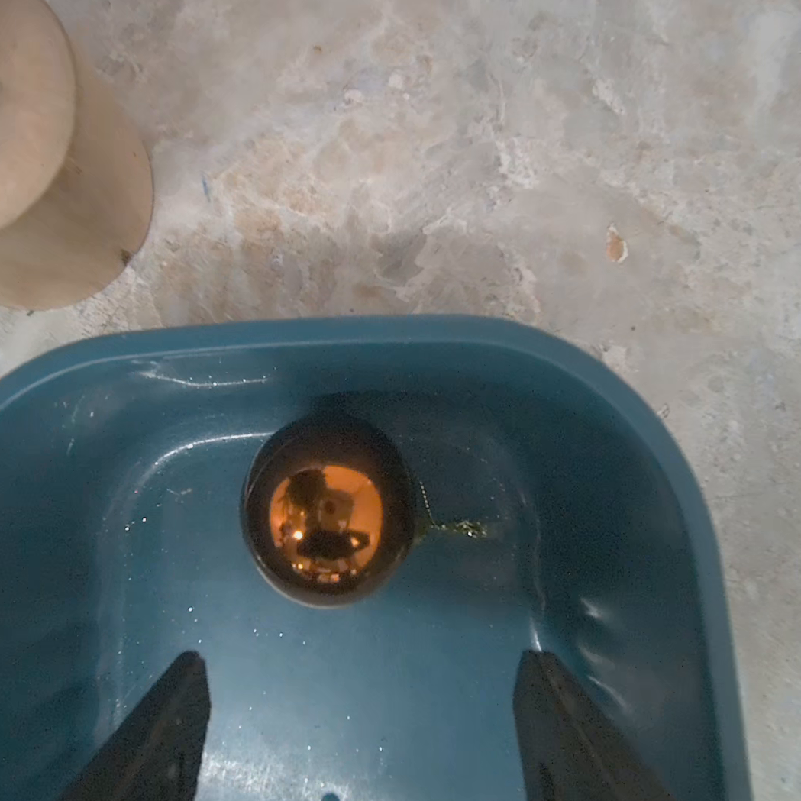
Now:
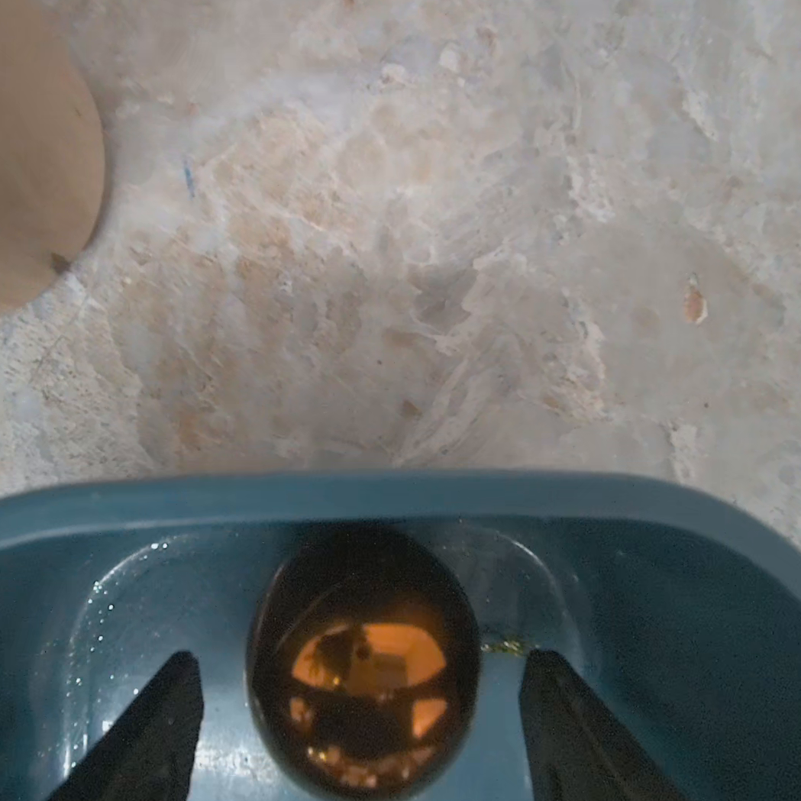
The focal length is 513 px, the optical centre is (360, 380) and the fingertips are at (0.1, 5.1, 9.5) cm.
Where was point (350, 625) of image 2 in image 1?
[313, 467]
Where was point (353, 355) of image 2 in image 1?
[331, 306]
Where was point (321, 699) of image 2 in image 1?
[293, 521]
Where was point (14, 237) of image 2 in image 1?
[100, 237]
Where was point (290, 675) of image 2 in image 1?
[266, 501]
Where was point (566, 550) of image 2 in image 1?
[504, 443]
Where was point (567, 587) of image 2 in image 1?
[508, 476]
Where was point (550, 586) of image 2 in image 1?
[494, 476]
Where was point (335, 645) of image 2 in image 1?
[304, 483]
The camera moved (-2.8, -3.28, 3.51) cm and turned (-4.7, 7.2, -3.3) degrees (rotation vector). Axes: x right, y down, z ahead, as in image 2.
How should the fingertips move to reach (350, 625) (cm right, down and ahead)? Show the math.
Match in image 1: (313, 467)
Lens distortion: small
With the camera's turn undone = (313, 467) rotated by (4.7, -7.2, 3.3) degrees = (244, 421)
Shift in y = 421 - 625 = -204 px
Pixels from centre = 421 - 380 = 41 px
Depth = (focal length * move down - pixels from centre * move ahead) / shift = (513 * (-3.28) - 41 * 3.51) / (-204) = (-1682.64 - 143.91) / (-204) = -1826.55 / (-204) = 9.0 cm
Right of the camera ≈ -0.2 cm
Down from the camera ≈ 4.0 cm
Offset = (right, down, depth) - fingertips = (-0.2, 4.0, 9.0) - (0.1, 5.1, 9.5) = (-0.3, -1.1, -0.5) cm
If I closed now, would that point be between the fingertips? maybe
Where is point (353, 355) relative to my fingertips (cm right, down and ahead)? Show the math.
Match in image 1: (331, 306)
Lens distortion: small
With the camera's turn undone = (331, 306) rotated by (4.7, -7.2, 3.3) degrees = (270, 257)
Shift in y = 257 - 355 = -98 px
Pixels from centre = 257 - 380 = -123 px
Depth = (focal length * move down - pixels from centre * move ahead) / shift = (513 * (-3.28) - (-123) * 3.51) / (-98) = (-1682.64 - (-431.73)) / (-98) = -1250.91 / (-98) = 12.8 cm
Right of the camera = (x - centre x) * depth / focal length = (353 - 360) * 12.8 / 513 = -0.2 cm
Down from the camera = (y - centre y) * depth / focal length = (355 - 380) * 12.8 / 513 = -0.6 cm
Offset = (right, down, depth) - fingertips = (-0.2, -0.6, 12.8) - (0.1, 5.1, 9.5) = (-0.3, -5.7, 3.3) cm
If I closed now, would that point be between the fingertips? no
